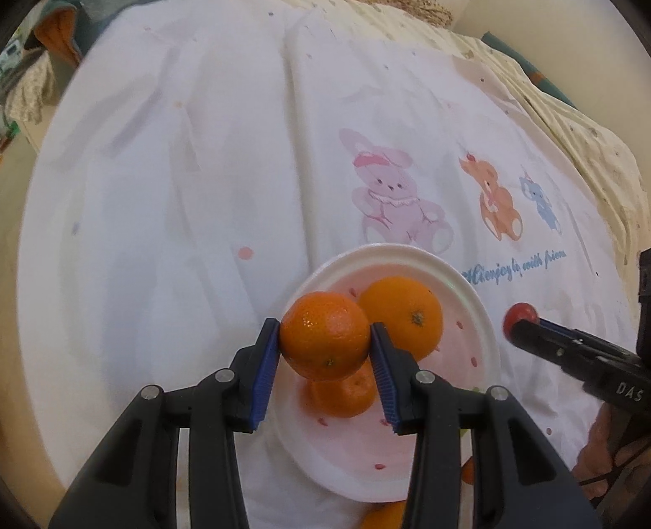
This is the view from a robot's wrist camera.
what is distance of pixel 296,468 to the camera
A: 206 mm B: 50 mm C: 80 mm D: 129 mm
D
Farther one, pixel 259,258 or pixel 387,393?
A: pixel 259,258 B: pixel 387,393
A
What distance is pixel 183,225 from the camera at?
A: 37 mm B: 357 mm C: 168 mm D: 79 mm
C
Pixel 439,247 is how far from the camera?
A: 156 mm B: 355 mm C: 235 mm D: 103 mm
C
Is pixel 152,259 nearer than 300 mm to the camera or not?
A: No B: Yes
B
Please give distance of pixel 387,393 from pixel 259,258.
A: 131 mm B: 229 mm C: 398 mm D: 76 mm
A
